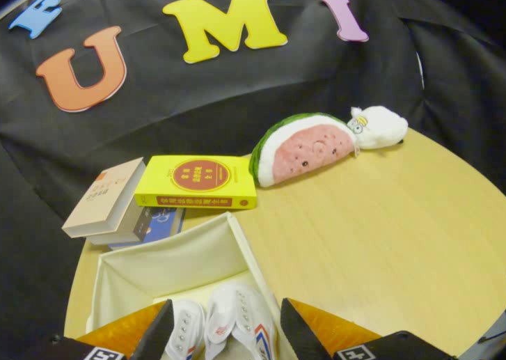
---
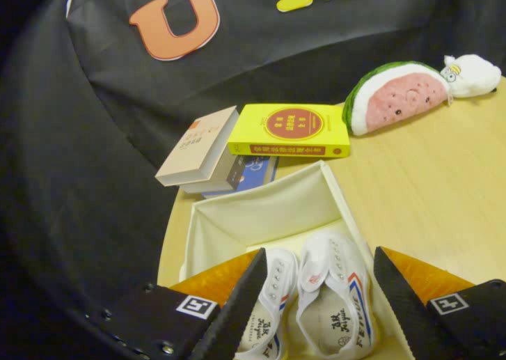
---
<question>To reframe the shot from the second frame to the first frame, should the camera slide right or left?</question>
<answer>Right.</answer>
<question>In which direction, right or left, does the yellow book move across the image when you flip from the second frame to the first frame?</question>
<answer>Left.</answer>
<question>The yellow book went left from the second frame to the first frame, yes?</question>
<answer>Yes.</answer>
